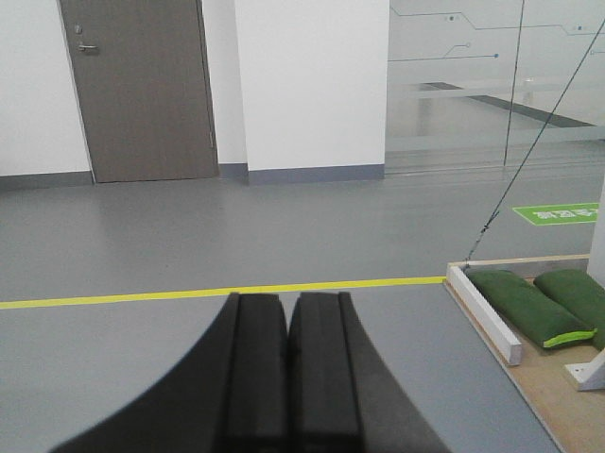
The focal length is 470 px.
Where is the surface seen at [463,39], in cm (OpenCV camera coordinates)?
(114.8, -110.8, 314.0)

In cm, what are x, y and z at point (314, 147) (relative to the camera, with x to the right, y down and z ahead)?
(16.0, -39.9, 323.5)

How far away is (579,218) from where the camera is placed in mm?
2513

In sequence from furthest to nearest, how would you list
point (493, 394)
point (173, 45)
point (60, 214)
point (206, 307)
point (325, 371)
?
point (173, 45)
point (60, 214)
point (206, 307)
point (493, 394)
point (325, 371)

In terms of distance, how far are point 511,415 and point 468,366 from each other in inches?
8.11

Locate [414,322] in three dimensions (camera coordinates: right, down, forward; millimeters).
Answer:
(441, 420, 1680)

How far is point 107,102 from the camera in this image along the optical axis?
3309mm

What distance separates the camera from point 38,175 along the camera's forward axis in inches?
136.59

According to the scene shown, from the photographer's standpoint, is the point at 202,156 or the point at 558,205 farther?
the point at 202,156

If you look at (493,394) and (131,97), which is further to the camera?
(131,97)

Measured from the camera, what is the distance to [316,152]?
324.6cm

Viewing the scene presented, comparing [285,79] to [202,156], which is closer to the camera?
[285,79]

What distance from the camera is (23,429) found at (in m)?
1.30

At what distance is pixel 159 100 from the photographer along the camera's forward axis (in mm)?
3317

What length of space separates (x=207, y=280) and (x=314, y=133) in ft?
4.98

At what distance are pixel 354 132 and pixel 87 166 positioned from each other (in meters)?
1.96

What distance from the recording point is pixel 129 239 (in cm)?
251.3

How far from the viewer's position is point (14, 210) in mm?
3038

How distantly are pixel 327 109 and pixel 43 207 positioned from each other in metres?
1.98

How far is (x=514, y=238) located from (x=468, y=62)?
56.19 inches

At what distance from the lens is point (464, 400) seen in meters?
1.32

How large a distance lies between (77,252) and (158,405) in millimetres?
2544

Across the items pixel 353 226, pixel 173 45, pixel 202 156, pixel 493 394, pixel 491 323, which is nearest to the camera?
pixel 493 394
